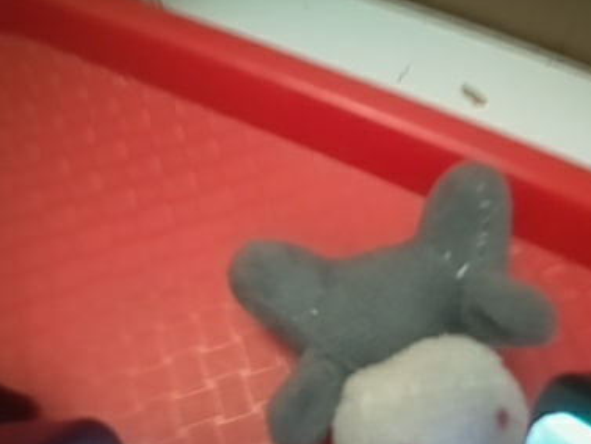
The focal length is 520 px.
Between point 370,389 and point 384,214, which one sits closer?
point 370,389

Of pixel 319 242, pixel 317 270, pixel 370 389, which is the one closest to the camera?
pixel 370 389

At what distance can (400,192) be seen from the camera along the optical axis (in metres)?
0.141

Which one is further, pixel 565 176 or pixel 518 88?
pixel 518 88

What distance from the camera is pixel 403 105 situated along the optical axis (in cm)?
13.3

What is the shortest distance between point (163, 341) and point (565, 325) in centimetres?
9.9

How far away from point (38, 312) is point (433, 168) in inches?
4.25

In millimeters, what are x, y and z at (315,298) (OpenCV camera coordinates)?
(4, 16, 106)

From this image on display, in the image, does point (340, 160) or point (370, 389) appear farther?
point (340, 160)

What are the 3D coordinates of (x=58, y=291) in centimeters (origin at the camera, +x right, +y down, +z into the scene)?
(-6.1, 1.8, 13.6)

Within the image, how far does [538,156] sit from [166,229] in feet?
0.322

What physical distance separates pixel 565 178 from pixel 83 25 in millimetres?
145

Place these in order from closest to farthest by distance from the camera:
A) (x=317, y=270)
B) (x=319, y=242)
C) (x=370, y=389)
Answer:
(x=370, y=389) < (x=317, y=270) < (x=319, y=242)

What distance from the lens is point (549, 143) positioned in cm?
15.2

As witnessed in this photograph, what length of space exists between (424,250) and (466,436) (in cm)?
3.9

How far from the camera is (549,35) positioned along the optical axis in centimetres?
16.1

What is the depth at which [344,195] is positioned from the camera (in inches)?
5.59

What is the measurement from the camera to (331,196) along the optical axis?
142 mm

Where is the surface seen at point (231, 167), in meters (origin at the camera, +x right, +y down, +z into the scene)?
(-0.018, -0.015, 0.148)

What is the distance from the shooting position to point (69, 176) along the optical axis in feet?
0.494

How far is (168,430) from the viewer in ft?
0.391

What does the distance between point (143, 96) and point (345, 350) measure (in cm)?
10.4

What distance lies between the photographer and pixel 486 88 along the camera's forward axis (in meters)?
0.162
